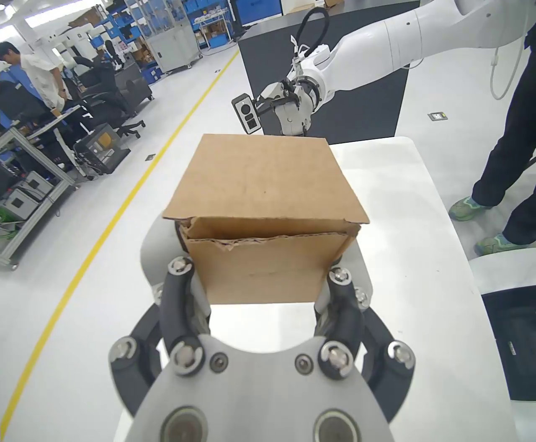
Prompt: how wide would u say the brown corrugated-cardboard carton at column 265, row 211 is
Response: Somewhere near 7.9 cm.

